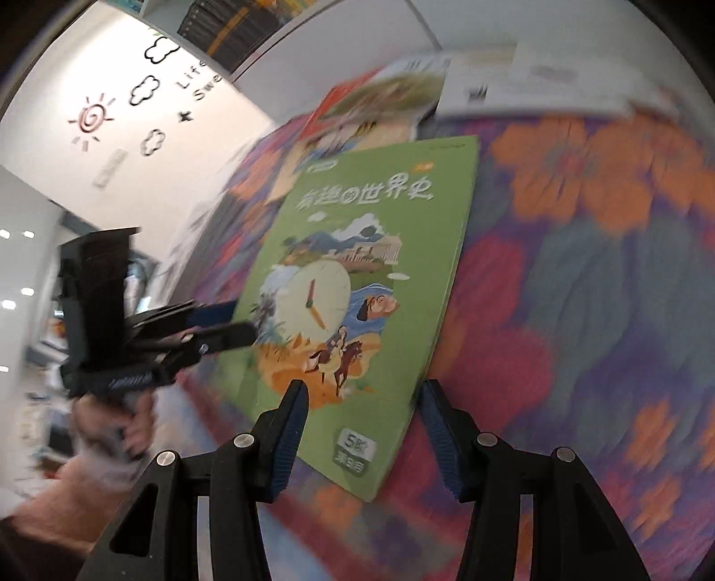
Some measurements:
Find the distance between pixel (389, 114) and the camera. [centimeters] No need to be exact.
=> 21 centimeters
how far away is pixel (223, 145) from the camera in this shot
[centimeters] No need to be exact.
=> 138 centimeters
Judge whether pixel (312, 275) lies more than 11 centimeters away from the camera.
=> yes
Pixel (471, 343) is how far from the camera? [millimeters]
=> 118 millimeters
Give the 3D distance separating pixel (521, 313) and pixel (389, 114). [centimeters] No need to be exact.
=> 22 centimeters
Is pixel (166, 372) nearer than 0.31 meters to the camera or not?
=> yes
